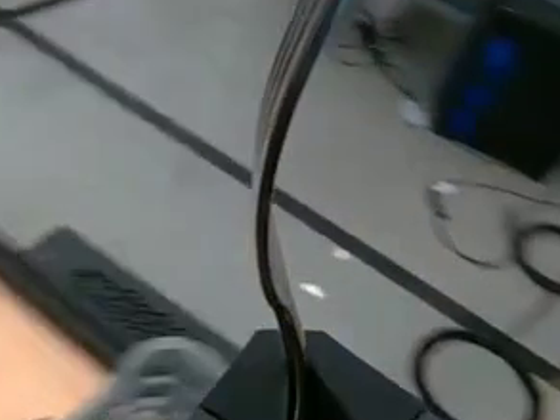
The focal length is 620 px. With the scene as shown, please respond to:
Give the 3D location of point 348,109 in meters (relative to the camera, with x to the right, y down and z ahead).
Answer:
(0.250, -0.369, 2.342)

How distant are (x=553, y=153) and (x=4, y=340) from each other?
2.27 metres

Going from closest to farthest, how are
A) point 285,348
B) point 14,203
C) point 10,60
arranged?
1. point 285,348
2. point 14,203
3. point 10,60

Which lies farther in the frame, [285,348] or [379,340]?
[379,340]

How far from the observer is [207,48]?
7.756 feet

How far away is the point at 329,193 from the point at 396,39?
1194 millimetres

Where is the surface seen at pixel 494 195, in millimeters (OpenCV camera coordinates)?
(742, -46, 2217)

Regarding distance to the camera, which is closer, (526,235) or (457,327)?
(457,327)

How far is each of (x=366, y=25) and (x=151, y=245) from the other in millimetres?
1729

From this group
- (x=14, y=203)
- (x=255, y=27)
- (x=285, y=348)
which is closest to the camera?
(x=285, y=348)

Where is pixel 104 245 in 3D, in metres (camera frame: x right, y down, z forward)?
(-0.451, 0.091, 1.547)

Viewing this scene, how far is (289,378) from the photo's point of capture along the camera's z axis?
0.08m

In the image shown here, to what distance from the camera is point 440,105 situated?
2.37m

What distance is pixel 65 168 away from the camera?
67.03 inches

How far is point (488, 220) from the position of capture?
6.911ft

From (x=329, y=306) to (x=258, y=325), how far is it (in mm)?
220

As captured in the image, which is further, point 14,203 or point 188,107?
point 188,107

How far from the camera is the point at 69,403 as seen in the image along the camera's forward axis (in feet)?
1.15

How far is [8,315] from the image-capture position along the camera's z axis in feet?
1.24

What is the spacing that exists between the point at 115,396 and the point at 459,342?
1.56 metres

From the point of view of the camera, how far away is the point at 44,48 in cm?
207.5

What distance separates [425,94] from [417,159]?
16.90 inches

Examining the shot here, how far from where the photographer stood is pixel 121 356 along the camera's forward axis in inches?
14.53
